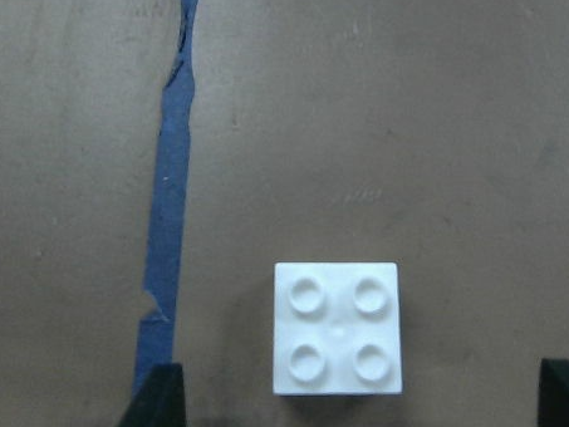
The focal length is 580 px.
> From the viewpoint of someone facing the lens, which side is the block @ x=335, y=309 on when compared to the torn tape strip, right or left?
left
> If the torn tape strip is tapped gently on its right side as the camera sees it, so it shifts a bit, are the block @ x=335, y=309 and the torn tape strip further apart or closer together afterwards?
further apart
